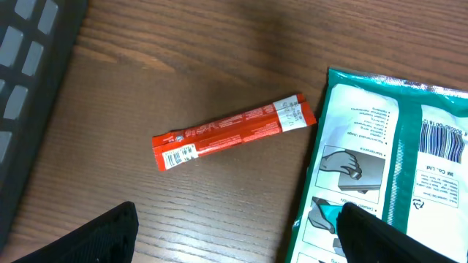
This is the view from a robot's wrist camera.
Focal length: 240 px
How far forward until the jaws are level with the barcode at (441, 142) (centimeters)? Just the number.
10.8
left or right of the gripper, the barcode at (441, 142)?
right
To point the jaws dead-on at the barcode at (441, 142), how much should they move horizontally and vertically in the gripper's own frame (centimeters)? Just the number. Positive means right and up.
(17.8, -2.5)
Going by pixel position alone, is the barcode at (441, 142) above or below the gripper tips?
above
